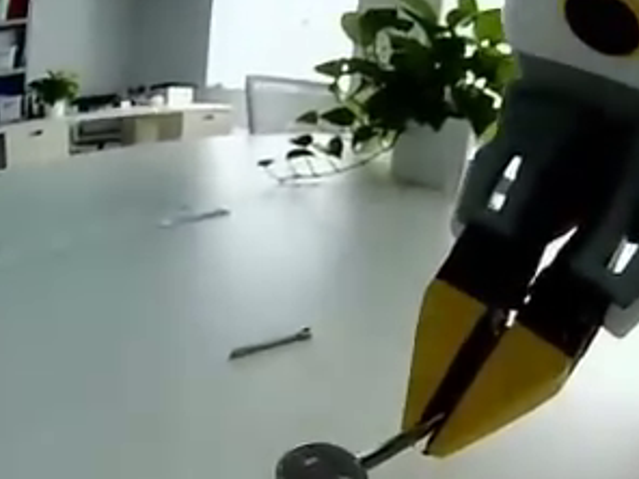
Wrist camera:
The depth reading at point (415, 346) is 13.4 centimetres.
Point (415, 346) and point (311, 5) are 369.5 centimetres apart.
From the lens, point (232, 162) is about 81.8 centimetres away.
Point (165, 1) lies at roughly 457.6 centimetres from the camera.
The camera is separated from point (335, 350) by 25.3 centimetres.
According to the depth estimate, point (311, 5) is 329.3 centimetres from the camera.
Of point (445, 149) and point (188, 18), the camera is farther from point (188, 18).
